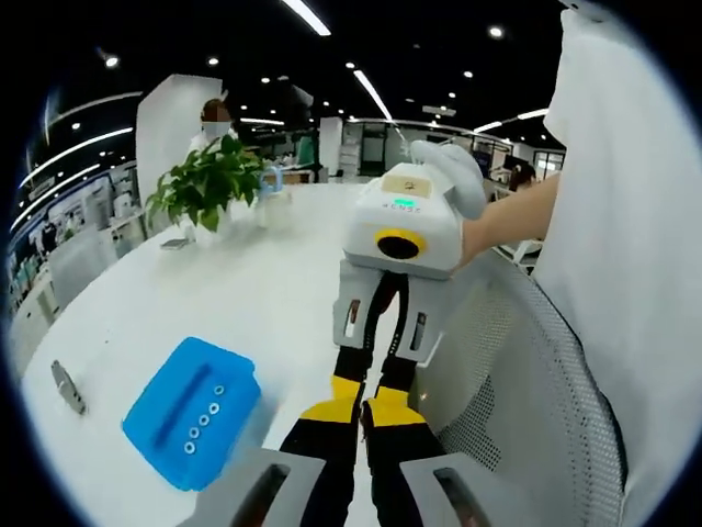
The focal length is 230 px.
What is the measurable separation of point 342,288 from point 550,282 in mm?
196

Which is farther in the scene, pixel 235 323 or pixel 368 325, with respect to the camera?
pixel 235 323

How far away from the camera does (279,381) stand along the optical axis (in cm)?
25.8

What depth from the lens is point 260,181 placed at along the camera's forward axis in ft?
2.072

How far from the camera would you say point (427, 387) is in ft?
0.899

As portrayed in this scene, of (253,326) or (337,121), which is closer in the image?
(253,326)

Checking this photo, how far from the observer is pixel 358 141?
16.509 ft

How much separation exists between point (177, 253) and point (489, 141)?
6400 millimetres

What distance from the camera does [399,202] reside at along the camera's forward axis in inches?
4.13

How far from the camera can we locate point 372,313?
6.40 inches

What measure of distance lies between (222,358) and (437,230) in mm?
269

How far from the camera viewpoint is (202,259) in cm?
53.0

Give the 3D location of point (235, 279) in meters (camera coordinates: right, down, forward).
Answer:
(-0.284, -0.014, 0.452)

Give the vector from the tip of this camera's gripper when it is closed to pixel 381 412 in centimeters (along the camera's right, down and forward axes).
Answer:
(0.4, -0.3, -2.4)

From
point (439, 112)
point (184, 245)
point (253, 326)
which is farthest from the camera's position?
point (439, 112)

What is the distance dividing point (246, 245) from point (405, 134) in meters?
5.746

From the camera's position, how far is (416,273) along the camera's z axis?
0.153m

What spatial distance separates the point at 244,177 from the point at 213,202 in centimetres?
11.5

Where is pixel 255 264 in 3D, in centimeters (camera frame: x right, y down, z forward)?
(-26.4, -5.3, 51.2)

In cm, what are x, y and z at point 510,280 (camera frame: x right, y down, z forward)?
(16.1, -0.6, 22.0)

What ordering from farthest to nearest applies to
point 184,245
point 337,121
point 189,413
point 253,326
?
point 337,121, point 184,245, point 253,326, point 189,413

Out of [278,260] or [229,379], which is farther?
[278,260]

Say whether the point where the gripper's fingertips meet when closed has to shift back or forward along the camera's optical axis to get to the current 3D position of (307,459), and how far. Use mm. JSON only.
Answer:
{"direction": "back", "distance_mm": 63}

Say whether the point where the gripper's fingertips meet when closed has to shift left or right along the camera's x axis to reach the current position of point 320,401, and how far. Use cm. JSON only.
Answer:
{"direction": "left", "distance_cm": 5.4}

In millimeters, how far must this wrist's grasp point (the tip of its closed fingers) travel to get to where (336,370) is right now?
42

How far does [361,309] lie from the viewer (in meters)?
0.161
